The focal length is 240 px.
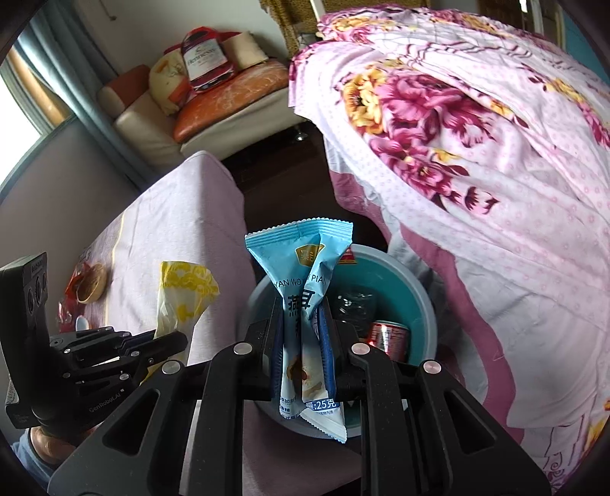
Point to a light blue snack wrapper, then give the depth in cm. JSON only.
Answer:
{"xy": [305, 289], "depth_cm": 11.4}

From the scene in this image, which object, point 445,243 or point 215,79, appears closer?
point 445,243

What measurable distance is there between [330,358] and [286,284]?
4.9 cm

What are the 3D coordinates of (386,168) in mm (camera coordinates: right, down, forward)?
(116, -106, 293)

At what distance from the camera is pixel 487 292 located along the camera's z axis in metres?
0.17

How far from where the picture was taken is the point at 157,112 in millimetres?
937

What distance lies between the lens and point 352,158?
1.184 ft

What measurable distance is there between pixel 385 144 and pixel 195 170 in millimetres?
359

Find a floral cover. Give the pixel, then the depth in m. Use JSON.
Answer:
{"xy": [476, 133], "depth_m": 0.162}

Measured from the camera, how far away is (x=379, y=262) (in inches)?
10.75

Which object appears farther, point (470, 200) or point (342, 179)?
point (342, 179)

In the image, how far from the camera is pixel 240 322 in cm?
28.2

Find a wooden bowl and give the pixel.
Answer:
(91, 284)

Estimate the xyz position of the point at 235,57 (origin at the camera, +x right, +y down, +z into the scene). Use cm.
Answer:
(-38.1, -109.4, 99.2)

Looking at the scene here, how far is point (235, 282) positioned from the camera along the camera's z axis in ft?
1.07

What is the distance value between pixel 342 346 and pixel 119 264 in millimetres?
466

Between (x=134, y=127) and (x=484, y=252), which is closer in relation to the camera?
(x=484, y=252)

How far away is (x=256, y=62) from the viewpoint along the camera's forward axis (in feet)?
3.34

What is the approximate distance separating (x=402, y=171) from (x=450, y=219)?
0.07m

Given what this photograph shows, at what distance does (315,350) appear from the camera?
0.338 ft
